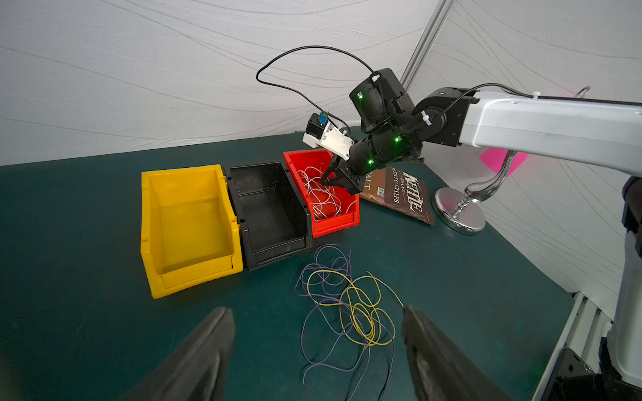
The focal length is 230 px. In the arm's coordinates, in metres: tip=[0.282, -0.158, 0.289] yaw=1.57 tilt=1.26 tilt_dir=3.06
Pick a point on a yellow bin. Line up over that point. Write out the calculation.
Yellow bin: at (190, 243)
Where the gripper would land: (261, 395)
Offset right in the picture ≈ -0.151 m
Offset up in the picture ≈ 0.184 m
Picture right, in the arm's axes = (cos(yaw), sin(yaw)) = (cos(1.57), sin(1.57)) = (0.001, 1.000)
Picture up, in the arm's axes = (-sin(yaw), cos(yaw)) = (-1.000, 0.001)
Move = offset right × picture right + offset up × picture up = -0.151 × (0.001, 1.000) + 0.184 × (-1.000, 0.001) = (-0.184, -0.151) m
Goal = tip + move = (0.282, -0.158) + (-0.184, -0.151) = (0.098, -0.309) m
Length of the move = √((-0.184)² + (-0.151)²) = 0.238 m
Lined up before the move (within 0.02 m)? 0.238 ≥ 0.02, so no
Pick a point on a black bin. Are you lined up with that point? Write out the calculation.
Black bin: at (271, 208)
Where the gripper would land: (261, 395)
Offset right in the picture ≈ -0.029 m, ignoring height (the point only appears right of the landing spot because of the viewpoint)
Offset up in the picture ≈ 0.285 m
Picture right, in the arm's axes = (cos(yaw), sin(yaw)) = (cos(1.57), sin(1.57)) = (0.001, 1.000)
Picture up, in the arm's axes = (-sin(yaw), cos(yaw)) = (-1.000, 0.001)
Move = offset right × picture right + offset up × picture up = -0.029 × (0.001, 1.000) + 0.285 × (-1.000, 0.001) = (-0.285, -0.029) m
Goal = tip + move = (0.282, -0.158) + (-0.285, -0.029) = (-0.003, -0.187) m
Length of the move = √((-0.285)² + (-0.029)²) = 0.286 m
Lined up (within 0.02 m)? 0.286 ≥ 0.02, so no
